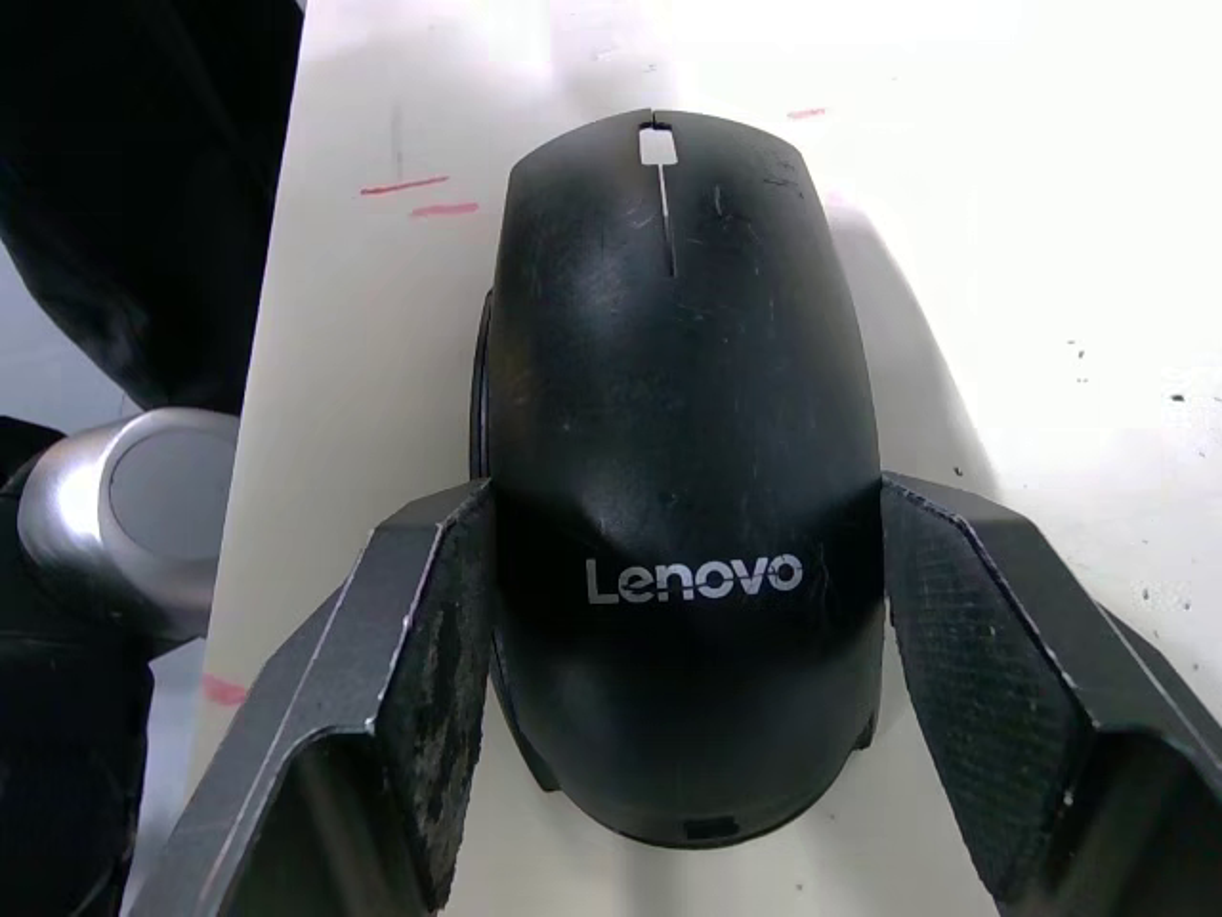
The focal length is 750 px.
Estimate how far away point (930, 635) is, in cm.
8.0
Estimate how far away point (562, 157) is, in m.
0.119
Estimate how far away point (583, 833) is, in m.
0.109
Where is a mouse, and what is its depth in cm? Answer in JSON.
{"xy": [676, 438], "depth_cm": 9.0}
